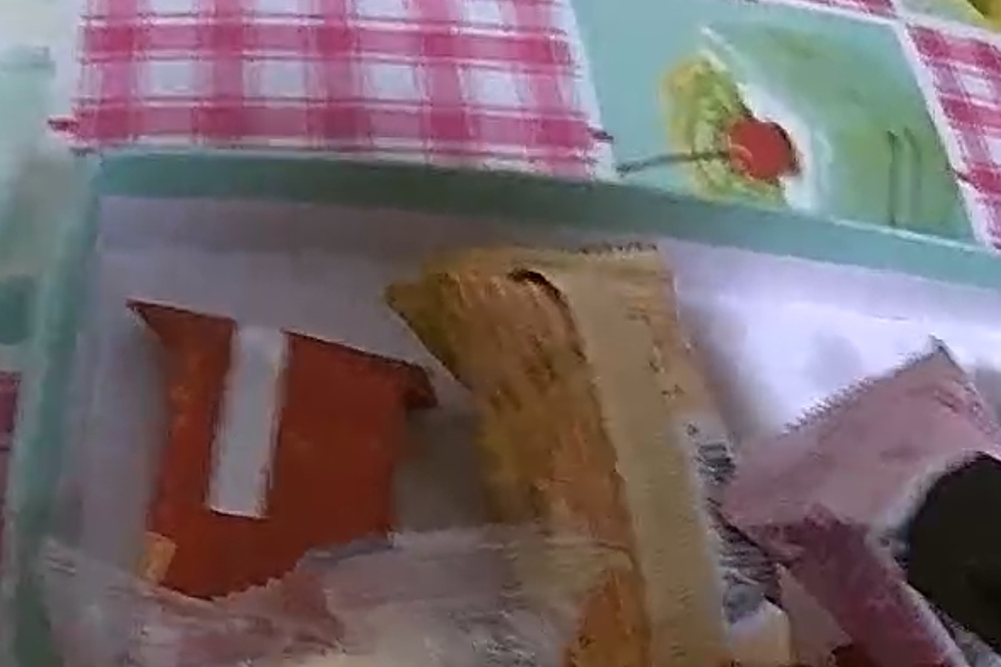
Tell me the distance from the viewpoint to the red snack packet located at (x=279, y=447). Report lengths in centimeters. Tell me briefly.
17.5 centimeters.
